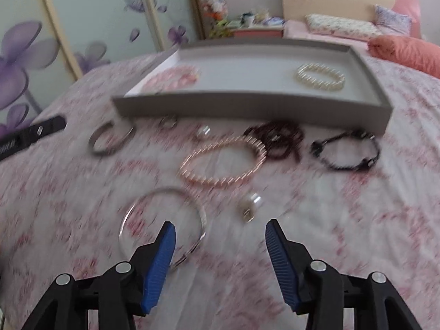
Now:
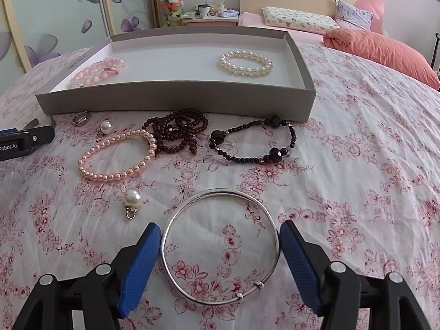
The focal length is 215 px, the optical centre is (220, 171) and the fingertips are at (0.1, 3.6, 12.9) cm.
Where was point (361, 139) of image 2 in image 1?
[425, 150]
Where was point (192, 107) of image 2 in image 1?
[285, 118]
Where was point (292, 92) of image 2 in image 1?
[372, 107]
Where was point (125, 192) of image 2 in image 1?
[238, 196]
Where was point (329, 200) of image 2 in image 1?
[408, 203]
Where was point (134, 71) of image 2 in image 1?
[213, 80]
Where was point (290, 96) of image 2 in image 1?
[370, 111]
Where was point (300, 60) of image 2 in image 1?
[370, 76]
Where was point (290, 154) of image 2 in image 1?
[376, 163]
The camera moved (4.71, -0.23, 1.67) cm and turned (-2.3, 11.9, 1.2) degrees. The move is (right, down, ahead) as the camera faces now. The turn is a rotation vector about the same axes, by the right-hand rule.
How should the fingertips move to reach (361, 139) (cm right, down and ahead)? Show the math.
In image 1: (425, 150)
Lens distortion: too large to triangulate
Depth by eye ≈ 17.1 cm
Right of the camera ≈ 13.3 cm
Down from the camera ≈ -3.0 cm
Offset = (right, down, depth) - fingertips = (13.3, -3.0, 17.1) - (0.1, 3.6, 12.9) = (13.2, -6.6, 4.2) cm
Is that point where the fingertips would close? no
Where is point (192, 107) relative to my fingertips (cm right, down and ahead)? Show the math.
In image 1: (285, 118)
Lens distortion: too large to triangulate
Depth by eye ≈ 18.6 cm
Right of the camera ≈ -2.6 cm
Down from the camera ≈ -5.7 cm
Offset = (right, down, depth) - fingertips = (-2.6, -5.7, 18.6) - (0.1, 3.6, 12.9) = (-2.7, -9.3, 5.7) cm
Is that point where the fingertips would close? no
